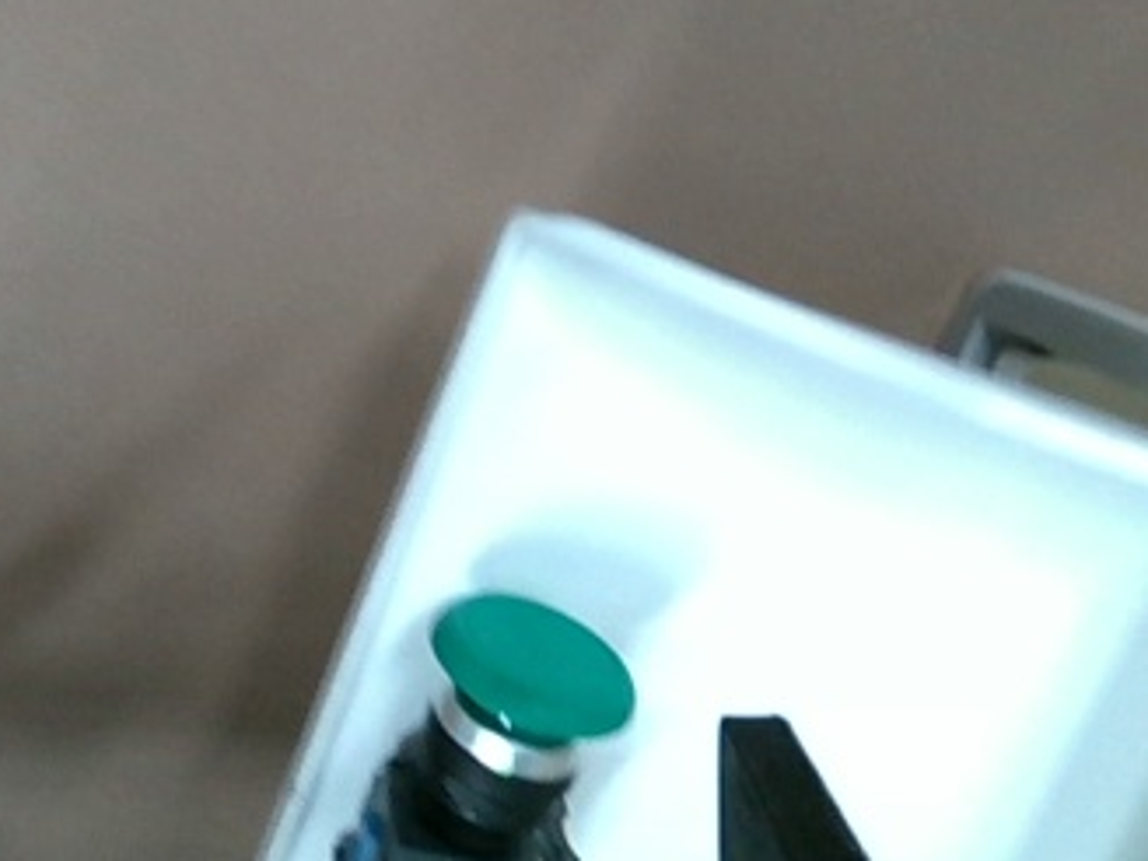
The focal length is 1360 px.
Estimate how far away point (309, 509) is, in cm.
34.0
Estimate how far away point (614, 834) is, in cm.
27.0
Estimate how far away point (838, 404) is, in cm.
24.7
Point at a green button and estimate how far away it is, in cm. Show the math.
Location: (533, 673)
Endpoints: (446, 614), (615, 727)
Size in pixels = √((615 - 446)² + (727 - 614)²) = 203 px
True size ≈ 3.4 cm
Depth = focal length × true size / size in pixels = 1360 × 3.4 / 203 = 22.8 cm
